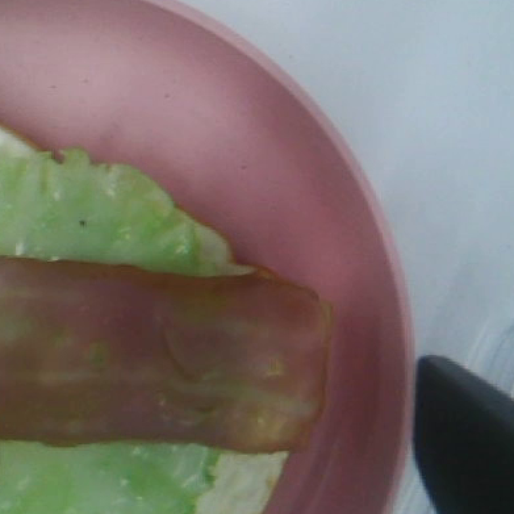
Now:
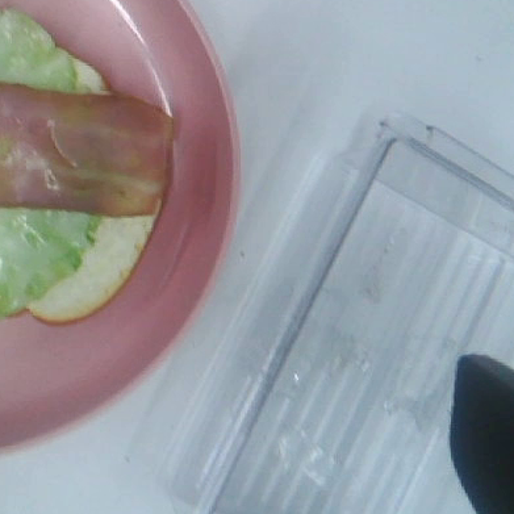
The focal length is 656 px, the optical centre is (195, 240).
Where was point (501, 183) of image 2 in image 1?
out of view
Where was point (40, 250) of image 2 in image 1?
[142, 499]
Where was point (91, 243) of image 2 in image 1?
[209, 483]
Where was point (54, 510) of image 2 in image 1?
out of view
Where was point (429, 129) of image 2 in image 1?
out of view
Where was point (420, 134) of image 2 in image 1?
out of view
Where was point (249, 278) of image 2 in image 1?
[402, 504]
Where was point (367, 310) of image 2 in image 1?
out of view
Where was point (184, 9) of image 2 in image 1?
[348, 163]
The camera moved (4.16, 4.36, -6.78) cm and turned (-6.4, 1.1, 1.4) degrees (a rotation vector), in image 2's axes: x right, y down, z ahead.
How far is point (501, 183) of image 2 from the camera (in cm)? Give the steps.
Match in image 1: out of view, so can't triangulate
Estimated depth: about 30.2 cm
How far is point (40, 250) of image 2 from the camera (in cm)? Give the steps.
Match in image 1: (142, 499)
Lens distortion: small
Corrected for the turn = (142, 499) rotated by (6.4, -1.1, -1.4) degrees = (137, 419)
Parallax in y = 419 - 250 = 169 px
Pixels from centre = 419 - 240 = 179 px
Depth = (focal length * move down - pixels from centre * move ahead) / parallax = (656 * 4.36 - 179 * (-6.78)) / 169 = (2860.16 - (-1213.62)) / 169 = 4073.78 / 169 = 24.1 cm
